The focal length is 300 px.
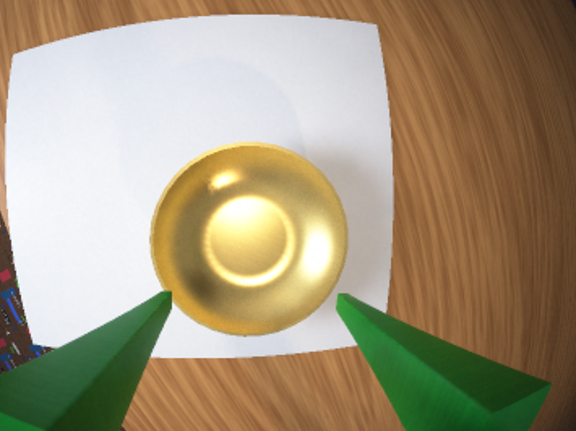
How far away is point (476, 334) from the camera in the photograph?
32.4cm

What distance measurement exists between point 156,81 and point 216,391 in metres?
0.305

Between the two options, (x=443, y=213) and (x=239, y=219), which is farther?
(x=443, y=213)

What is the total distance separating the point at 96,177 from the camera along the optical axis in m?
0.223

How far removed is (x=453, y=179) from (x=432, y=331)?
17.0cm

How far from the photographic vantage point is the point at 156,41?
0.219 meters

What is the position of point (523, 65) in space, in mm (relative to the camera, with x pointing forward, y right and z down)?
(300, 341, -202)

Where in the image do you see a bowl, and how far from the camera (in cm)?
[249,238], 24.9 cm

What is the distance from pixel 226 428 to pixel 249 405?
0.045 meters

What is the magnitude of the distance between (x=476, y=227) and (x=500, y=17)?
0.979 feet

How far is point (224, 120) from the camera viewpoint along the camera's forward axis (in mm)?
239

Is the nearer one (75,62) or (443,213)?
(75,62)

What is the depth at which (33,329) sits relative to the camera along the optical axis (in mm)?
223

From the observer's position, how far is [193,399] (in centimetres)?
26.6

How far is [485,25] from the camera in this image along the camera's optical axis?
283 mm

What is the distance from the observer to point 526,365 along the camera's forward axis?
36.8cm

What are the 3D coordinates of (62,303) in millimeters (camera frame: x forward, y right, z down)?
(227, -217, 89)
